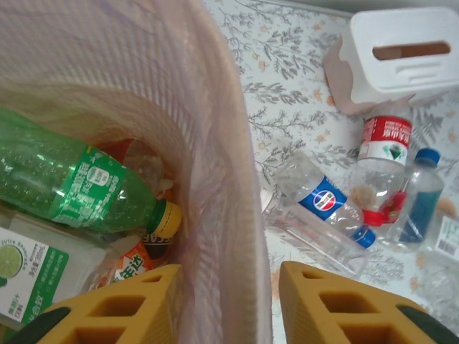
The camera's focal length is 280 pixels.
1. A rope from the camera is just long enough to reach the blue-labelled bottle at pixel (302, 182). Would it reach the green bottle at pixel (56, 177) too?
yes
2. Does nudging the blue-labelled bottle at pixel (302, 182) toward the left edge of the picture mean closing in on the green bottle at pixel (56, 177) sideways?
yes
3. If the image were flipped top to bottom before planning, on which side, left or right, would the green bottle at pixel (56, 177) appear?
left
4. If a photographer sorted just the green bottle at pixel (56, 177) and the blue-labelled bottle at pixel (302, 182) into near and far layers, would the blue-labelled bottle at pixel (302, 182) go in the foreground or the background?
the background
